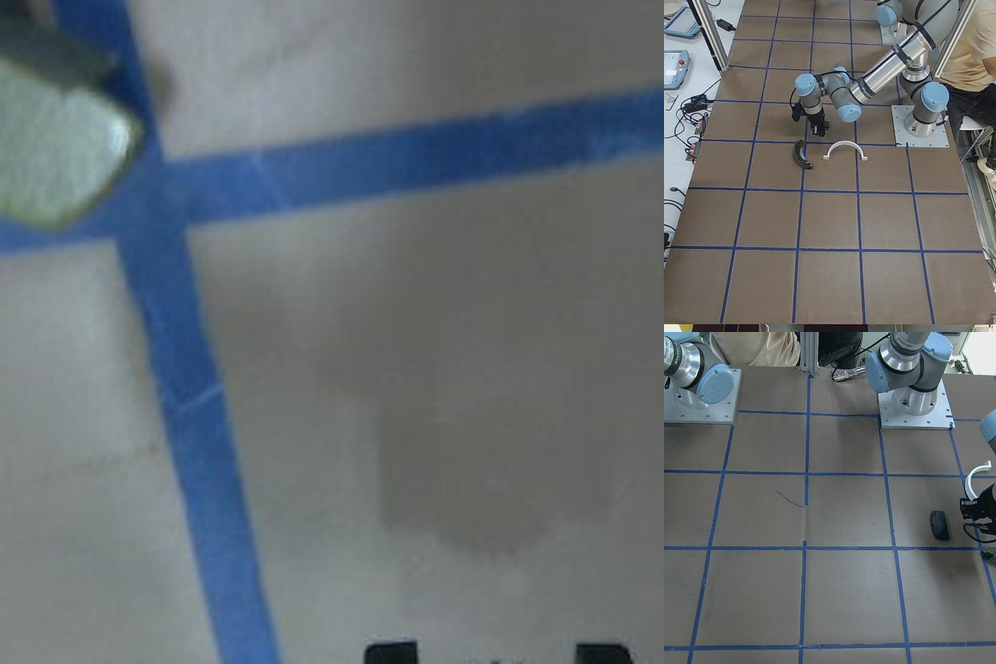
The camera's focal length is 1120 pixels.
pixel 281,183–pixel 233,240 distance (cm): 1
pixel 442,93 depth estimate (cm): 16
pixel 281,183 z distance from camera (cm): 16
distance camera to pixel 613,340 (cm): 17
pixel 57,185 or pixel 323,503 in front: pixel 57,185
